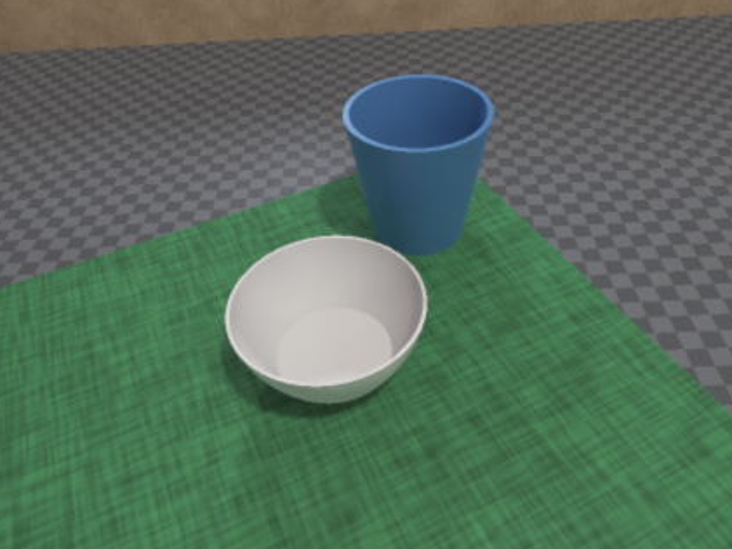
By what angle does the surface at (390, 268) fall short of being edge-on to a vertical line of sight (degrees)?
17°
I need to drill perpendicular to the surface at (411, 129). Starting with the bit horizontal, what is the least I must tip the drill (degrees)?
9°
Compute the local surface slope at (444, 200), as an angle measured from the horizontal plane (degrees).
81°
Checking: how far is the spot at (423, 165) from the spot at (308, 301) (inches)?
3.6 inches
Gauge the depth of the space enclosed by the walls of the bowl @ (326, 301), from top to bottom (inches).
1.4 inches
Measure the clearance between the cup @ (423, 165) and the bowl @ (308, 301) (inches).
1.1 inches
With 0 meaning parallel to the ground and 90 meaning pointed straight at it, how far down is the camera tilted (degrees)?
45°
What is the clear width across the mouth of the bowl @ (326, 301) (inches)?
3.4 inches
